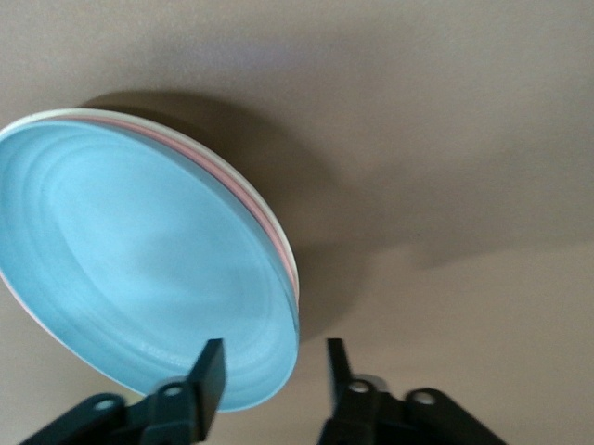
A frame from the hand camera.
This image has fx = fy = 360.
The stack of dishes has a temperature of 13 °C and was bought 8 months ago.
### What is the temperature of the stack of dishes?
The stack of dishes is at 13 °C.

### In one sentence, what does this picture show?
It shows a robot gripper's black fingers near a stack of coloured plates or shallow bowls on a beige surface.

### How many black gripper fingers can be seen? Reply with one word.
Two

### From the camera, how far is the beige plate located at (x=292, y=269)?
Around 17.1 cm.

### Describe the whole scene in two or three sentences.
A stack of round, shallow dishes sits on a plain beige surface, with a light blue one on top and pink and whitish rims showing beneath it. The stack casts a soft dark shadow to its right. Two black gripper fingers reach in from the bottom edge of the view.

